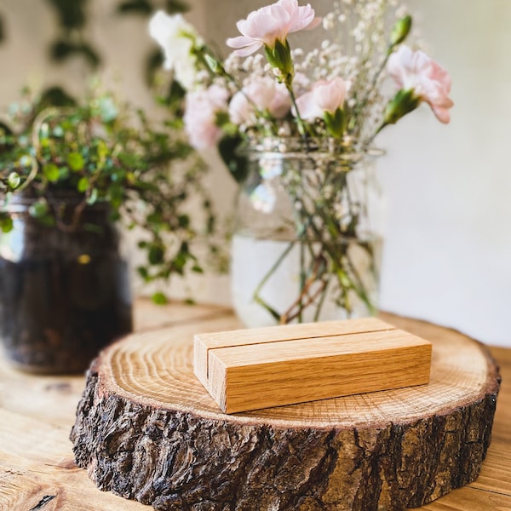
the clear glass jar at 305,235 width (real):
0.10 m
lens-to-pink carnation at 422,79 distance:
0.40 m
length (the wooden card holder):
0.11 m
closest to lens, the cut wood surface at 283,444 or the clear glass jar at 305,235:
the cut wood surface
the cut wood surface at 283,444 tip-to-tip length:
0.19 m
